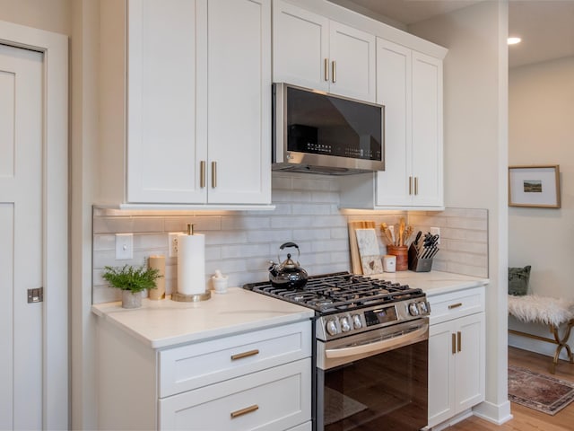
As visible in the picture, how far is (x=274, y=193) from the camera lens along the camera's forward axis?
2562 millimetres

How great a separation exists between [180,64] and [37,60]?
68 cm

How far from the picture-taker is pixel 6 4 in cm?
184

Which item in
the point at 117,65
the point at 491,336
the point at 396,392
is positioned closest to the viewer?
the point at 117,65

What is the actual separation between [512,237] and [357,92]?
2.87 m

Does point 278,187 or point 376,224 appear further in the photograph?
point 376,224

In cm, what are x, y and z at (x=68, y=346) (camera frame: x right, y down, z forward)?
(-101, 60, 203)

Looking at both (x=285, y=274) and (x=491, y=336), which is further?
(x=491, y=336)

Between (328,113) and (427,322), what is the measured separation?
122 cm

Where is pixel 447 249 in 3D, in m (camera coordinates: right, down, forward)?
(1.12, 0.24, 3.07)

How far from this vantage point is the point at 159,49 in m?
1.79

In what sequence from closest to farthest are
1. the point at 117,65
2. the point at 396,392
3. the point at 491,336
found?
1. the point at 117,65
2. the point at 396,392
3. the point at 491,336

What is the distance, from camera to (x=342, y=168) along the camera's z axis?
2400 mm

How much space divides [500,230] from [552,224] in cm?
178

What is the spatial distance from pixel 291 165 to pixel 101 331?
1.16m

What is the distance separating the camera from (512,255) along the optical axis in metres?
4.45

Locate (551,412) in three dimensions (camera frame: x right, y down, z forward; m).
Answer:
(1.77, 1.32, 2.94)

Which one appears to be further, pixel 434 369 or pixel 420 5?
pixel 420 5

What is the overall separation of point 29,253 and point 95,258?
29cm

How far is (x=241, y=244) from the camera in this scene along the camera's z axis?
95.9 inches

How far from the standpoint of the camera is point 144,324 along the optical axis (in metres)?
1.65

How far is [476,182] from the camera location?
290cm

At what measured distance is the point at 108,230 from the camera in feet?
6.59
